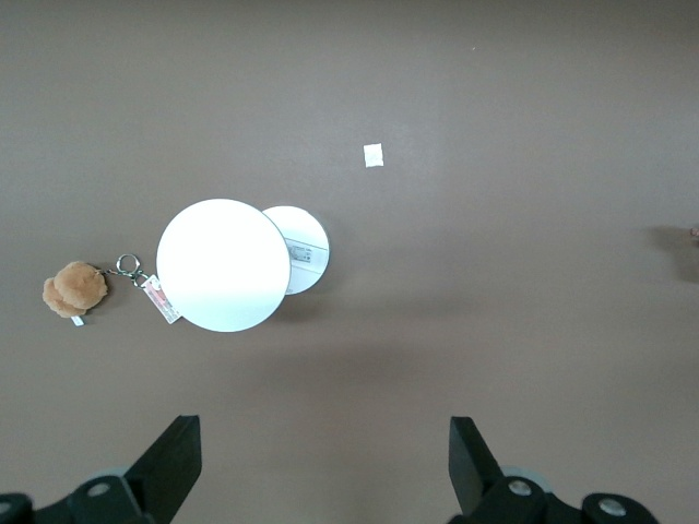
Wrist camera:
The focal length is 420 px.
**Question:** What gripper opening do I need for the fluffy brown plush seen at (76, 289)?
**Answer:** 7.8 centimeters wide.

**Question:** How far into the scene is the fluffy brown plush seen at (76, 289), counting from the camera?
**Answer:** The camera is 55.7 centimeters from the fluffy brown plush seen at (76, 289).

